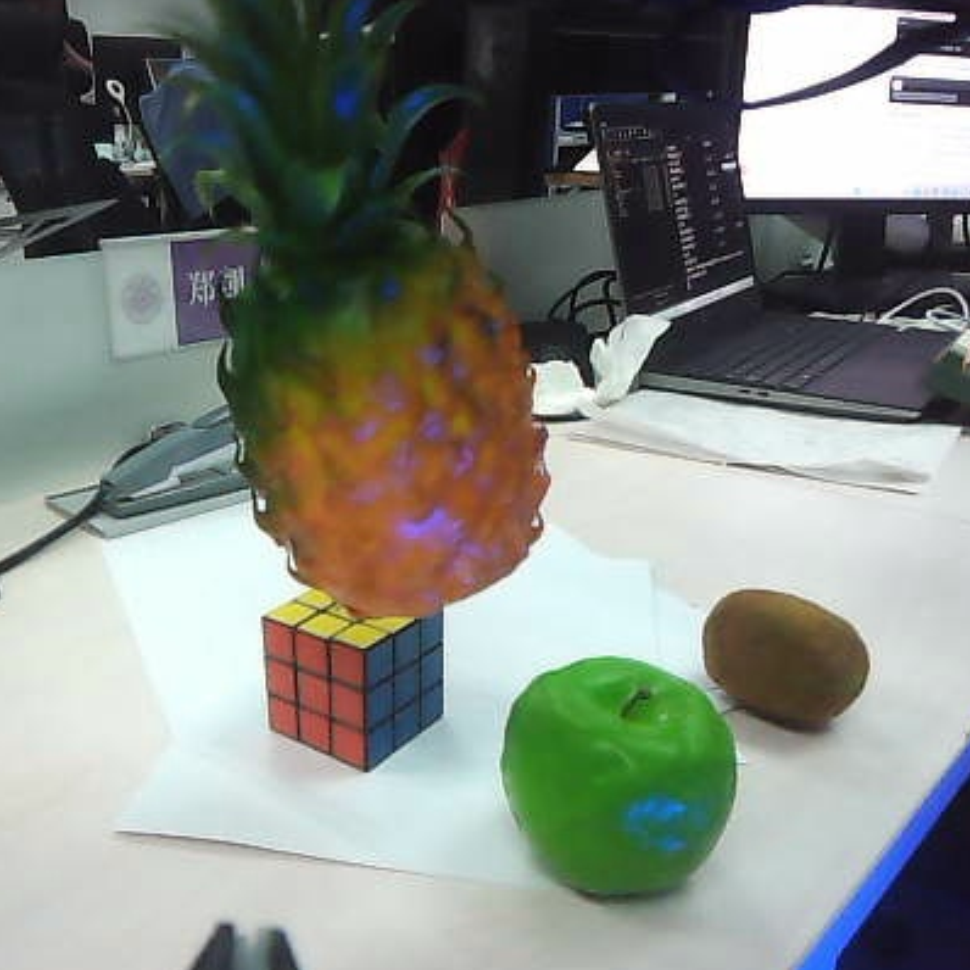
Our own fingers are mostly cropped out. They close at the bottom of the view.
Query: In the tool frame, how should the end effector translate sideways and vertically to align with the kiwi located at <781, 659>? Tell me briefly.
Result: It's 18.9 centimetres right and 21.3 centimetres down.
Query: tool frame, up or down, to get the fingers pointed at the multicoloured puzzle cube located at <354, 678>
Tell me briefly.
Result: Shift down.
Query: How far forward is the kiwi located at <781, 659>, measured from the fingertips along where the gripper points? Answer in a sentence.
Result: Along where the gripper points, the separation between its tips and the kiwi located at <781, 659> is 32.5 centimetres.
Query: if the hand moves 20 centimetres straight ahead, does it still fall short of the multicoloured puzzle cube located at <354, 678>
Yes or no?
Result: yes
